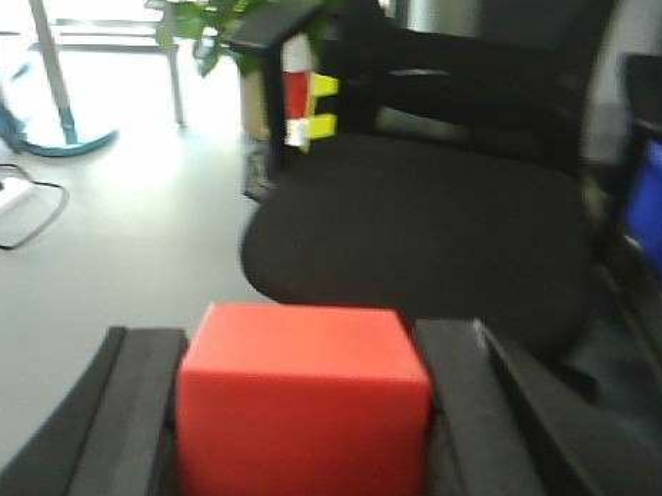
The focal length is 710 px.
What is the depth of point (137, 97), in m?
2.41
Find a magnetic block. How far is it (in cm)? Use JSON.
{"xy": [302, 400], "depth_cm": 8.8}
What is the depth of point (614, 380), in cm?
133.3
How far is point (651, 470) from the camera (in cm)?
7.1
